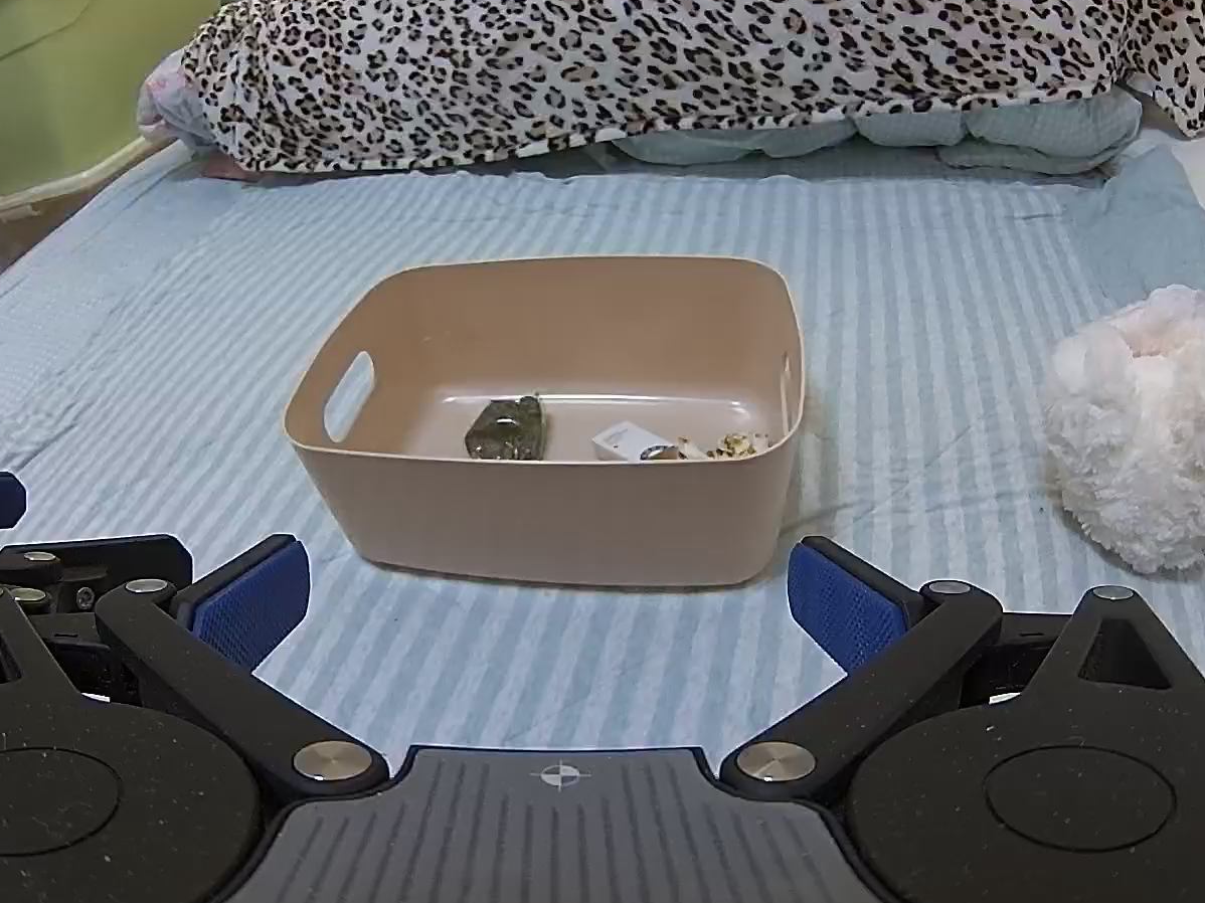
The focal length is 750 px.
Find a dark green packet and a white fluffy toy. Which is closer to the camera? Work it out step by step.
Dark green packet: pixel (506, 429), depth ≈ 52.0 cm
White fluffy toy: pixel (1151, 426), depth ≈ 33.1 cm
Depths: 33.1 < 52.0
Closer: white fluffy toy
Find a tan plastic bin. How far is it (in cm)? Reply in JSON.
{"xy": [544, 519], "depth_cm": 38.7}
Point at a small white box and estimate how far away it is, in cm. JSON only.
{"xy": [631, 440], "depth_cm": 50.0}
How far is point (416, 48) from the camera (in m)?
0.884
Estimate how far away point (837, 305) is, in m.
0.618
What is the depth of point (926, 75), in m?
0.708
